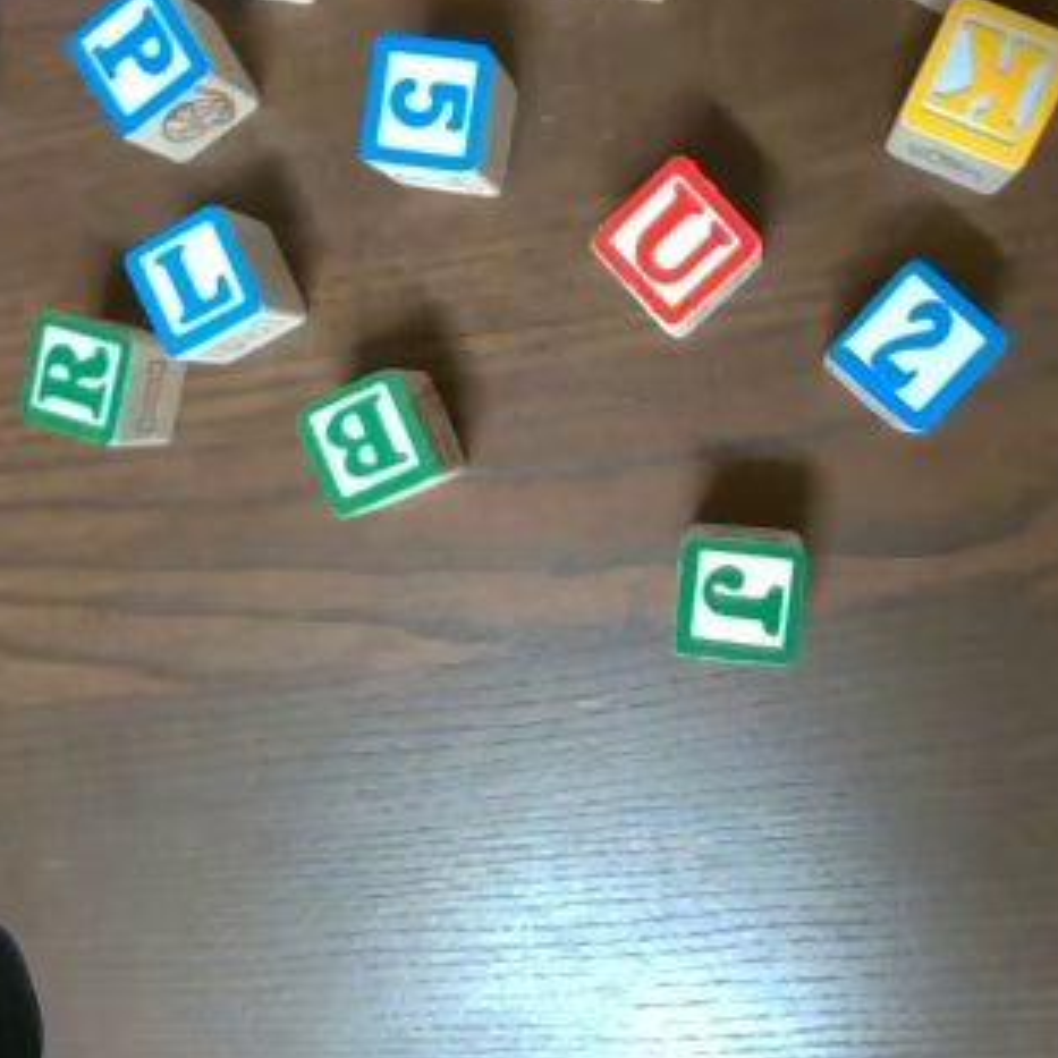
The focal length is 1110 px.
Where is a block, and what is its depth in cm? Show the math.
Position in the image: (1001, 59)
Edges: (924, 68), (1044, 124)
Apparent size = √((1044 - 924)² + (124 - 68)²) = 132 px
Real size ≈ 2.9 cm
Depth = focal length · real size / apparent size = 1110 · 2.9 / 132 = 24.4 cm
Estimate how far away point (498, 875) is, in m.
0.33
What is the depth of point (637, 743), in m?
0.31
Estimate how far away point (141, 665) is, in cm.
33.6
